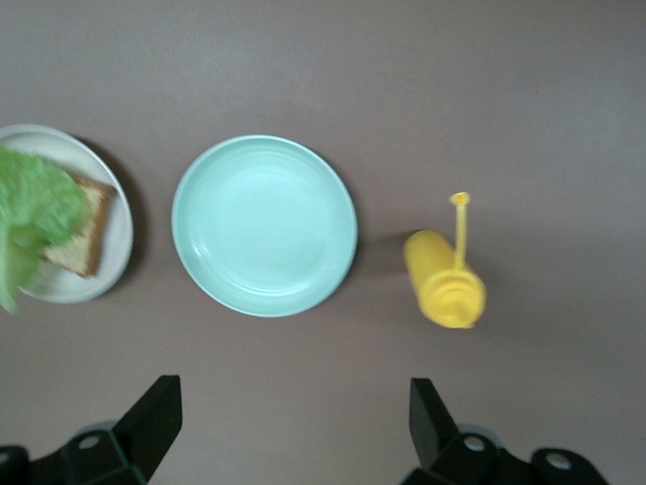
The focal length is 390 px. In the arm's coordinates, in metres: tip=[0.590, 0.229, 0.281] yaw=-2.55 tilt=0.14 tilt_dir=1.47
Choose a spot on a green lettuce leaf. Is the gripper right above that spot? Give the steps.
Green lettuce leaf: at (41, 199)
Spot straight below the gripper: (335, 243)
Gap right in the image ~ -0.310 m
Gap up in the image ~ 0.054 m
Image right, in the arm's axes = (cos(yaw), sin(yaw)) = (cos(-2.55), sin(-2.55)) = (-0.830, -0.558)
Image up, in the arm's axes = (-sin(yaw), cos(yaw)) = (0.558, -0.830)
Move = gap right * image right + gap up * image up = -0.310 * (-0.830, -0.558) + 0.054 * (0.558, -0.830) = (0.287, 0.128) m
New position = tip + move = (0.590, 0.229) + (0.287, 0.128) = (0.877, 0.357) m
Distance to move = sqrt(0.287**2 + 0.128**2) = 0.314 m
Lined up (within 0.02 m)? 0.314 >= 0.02, so no
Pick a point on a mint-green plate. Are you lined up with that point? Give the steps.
Mint-green plate: at (265, 217)
Spot straight below the gripper: (335, 243)
Gap right in the image ~ -0.078 m
Gap up in the image ~ 0.027 m
Image right, in the arm's axes = (cos(yaw), sin(yaw)) = (cos(-2.55), sin(-2.55)) = (-0.830, -0.558)
Image up, in the arm's axes = (-sin(yaw), cos(yaw)) = (0.558, -0.830)
Move = gap right * image right + gap up * image up = -0.078 * (-0.830, -0.558) + 0.027 * (0.558, -0.830) = (0.080, 0.021) m
New position = tip + move = (0.590, 0.229) + (0.080, 0.021) = (0.670, 0.250) m
Distance to move = sqrt(0.080**2 + 0.021**2) = 0.083 m
Lined up (within 0.02 m)? 0.083 >= 0.02, so no
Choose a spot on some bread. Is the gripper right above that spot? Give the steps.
Bread: at (79, 255)
Spot straight below the gripper: (335, 243)
Gap right in the image ~ -0.296 m
Gap up in the image ~ -0.013 m
Image right, in the arm's axes = (cos(yaw), sin(yaw)) = (cos(-2.55), sin(-2.55)) = (-0.830, -0.558)
Image up, in the arm's axes = (-sin(yaw), cos(yaw)) = (0.558, -0.830)
Move = gap right * image right + gap up * image up = -0.296 * (-0.830, -0.558) + (-0.013) * (0.558, -0.830) = (0.238, 0.176) m
New position = tip + move = (0.590, 0.229) + (0.238, 0.176) = (0.828, 0.405) m
Distance to move = sqrt(0.238**2 + 0.176**2) = 0.296 m
Lined up (within 0.02 m)? 0.296 >= 0.02, so no
